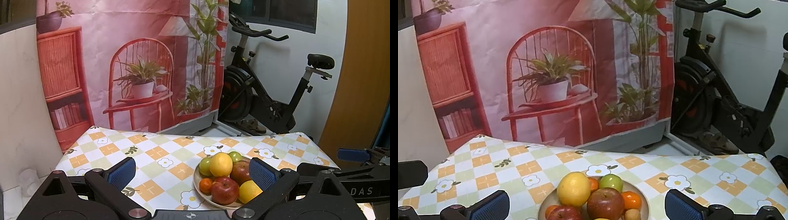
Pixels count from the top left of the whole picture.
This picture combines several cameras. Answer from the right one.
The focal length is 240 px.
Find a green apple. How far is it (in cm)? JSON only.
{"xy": [611, 182], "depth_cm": 43.9}
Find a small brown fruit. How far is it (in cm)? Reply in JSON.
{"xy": [633, 216], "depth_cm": 38.2}
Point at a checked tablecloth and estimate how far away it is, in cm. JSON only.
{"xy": [710, 168], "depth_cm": 50.9}
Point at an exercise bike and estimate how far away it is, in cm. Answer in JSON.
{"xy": [746, 118], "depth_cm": 96.0}
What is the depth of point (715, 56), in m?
1.36
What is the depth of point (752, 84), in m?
1.15
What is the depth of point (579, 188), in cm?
38.5
